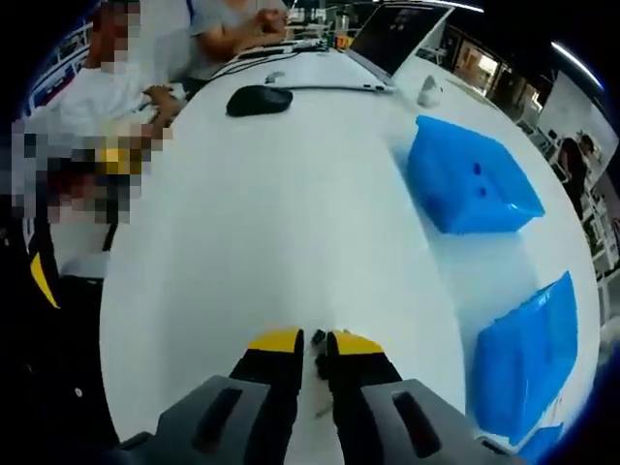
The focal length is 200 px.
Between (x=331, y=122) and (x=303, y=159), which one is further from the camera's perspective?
(x=331, y=122)

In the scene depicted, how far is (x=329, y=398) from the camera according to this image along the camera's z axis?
0.098 metres

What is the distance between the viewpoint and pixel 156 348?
103mm

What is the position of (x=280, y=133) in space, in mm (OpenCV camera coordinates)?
(-41, -120, 221)

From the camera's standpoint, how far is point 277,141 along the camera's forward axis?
0.212 meters

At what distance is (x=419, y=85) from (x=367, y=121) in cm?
35.3

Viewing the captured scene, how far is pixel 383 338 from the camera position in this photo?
0.390ft

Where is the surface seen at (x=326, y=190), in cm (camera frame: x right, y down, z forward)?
(1.1, -3.8, 17.7)

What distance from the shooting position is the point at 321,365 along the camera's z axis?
0.357 ft

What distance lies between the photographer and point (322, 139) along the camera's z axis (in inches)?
8.51

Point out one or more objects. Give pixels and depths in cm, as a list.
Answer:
- resistor (318, 337): 11.6 cm

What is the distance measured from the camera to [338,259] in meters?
0.146

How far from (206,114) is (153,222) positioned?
210mm

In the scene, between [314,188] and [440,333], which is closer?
[440,333]

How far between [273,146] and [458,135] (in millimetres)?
221

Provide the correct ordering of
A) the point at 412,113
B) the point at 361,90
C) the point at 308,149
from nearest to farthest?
the point at 308,149
the point at 412,113
the point at 361,90

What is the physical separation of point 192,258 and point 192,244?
12 mm

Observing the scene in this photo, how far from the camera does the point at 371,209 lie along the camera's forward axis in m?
0.169
